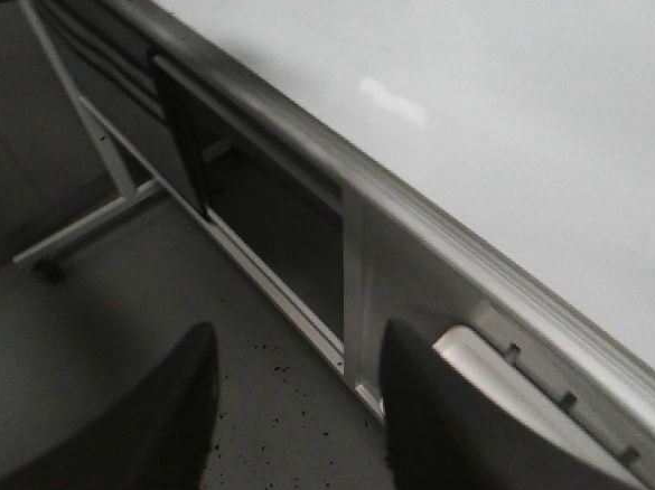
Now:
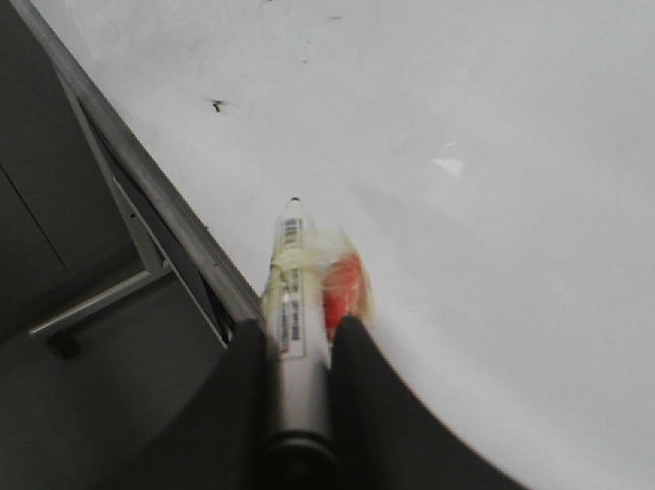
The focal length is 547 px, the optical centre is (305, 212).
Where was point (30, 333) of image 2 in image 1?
[15, 261]
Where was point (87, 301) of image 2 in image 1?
[67, 229]
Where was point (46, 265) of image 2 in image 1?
[23, 193]
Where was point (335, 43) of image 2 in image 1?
out of view
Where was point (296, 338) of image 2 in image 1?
out of view
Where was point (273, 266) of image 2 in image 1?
out of view
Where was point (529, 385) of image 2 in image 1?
[430, 23]
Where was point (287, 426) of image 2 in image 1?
out of view
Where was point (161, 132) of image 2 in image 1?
out of view
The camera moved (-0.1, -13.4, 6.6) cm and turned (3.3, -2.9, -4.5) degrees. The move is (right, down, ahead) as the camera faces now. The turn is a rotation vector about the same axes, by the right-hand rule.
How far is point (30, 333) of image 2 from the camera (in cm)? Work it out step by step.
Same point in image 1: (15, 261)
Lens distortion: small
Corrected for the turn = (15, 261) rotated by (-3.3, 2.9, 4.5) degrees = (44, 270)
Disparity in y = 270 − 333 = -63 px
Pixels from centre = 270 − 212 = 58 px
Depth = (focal length × move down − pixels from centre × move ahead) ÷ disparity = (547 × (-13.4) − 58 × 6.6) ÷ (-63) = (-7329.8 − 382.8) ÷ (-63) = -7712.6 ÷ (-63) = 122.4 cm
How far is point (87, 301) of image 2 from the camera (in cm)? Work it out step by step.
Same point in image 1: (67, 229)
Lens distortion: small
Corrected for the turn = (67, 229) rotated by (-3.3, 2.9, 4.5) degrees = (97, 243)
Disparity in y = 243 − 301 = -58 px
Pixels from centre = 243 − 212 = 31 px
Depth = (focal length × move down − pixels from centre × move ahead) ÷ disparity = (547 × (-13.4) − 31 × 6.6) ÷ (-58) = (-7329.8 − 204.6) ÷ (-58) = -7534.4 ÷ (-58) = 129.9 cm
